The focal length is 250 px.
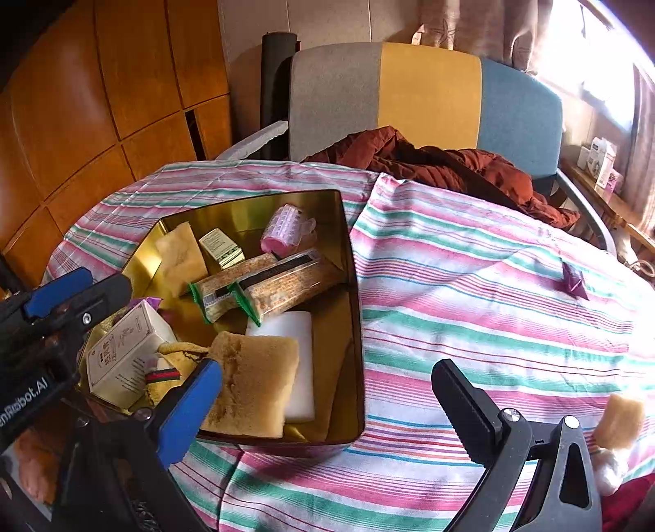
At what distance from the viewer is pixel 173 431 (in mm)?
62

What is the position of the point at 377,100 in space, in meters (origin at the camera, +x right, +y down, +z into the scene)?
(0.187, -0.684, 0.725)

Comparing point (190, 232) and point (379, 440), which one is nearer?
point (379, 440)

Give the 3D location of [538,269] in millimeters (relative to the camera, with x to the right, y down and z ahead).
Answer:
(308, -25, 268)

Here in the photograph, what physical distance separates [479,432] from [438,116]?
965 mm

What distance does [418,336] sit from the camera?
0.217 meters

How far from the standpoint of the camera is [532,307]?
0.749 ft

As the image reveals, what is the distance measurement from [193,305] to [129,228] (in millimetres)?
349

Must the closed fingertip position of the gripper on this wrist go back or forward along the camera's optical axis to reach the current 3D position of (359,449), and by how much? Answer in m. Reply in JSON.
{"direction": "forward", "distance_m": 0.026}

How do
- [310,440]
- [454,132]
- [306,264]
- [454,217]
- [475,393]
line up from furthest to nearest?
[454,132] → [454,217] → [306,264] → [310,440] → [475,393]

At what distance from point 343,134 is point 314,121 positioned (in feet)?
0.439

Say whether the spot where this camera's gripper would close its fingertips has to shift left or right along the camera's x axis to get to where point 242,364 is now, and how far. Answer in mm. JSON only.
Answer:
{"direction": "left", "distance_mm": 52}

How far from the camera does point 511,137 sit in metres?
0.604

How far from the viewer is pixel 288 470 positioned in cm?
14.6

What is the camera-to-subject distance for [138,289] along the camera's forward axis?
0.868ft

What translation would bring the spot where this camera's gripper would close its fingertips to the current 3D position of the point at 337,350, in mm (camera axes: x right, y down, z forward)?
(9, 20, 87)

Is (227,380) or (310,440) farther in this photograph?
(310,440)

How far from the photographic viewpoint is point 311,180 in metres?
0.425

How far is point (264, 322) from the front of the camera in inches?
8.08

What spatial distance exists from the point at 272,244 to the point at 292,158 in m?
0.878

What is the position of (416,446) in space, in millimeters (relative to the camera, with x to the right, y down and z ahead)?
(67, 118, 150)

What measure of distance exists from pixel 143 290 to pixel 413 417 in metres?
0.347

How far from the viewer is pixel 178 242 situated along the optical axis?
0.266 metres

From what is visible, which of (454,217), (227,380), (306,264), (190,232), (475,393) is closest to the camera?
(475,393)

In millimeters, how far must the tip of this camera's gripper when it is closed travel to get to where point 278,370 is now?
32

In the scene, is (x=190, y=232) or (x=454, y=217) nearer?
(x=190, y=232)

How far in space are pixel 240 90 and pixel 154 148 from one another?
2.035 feet
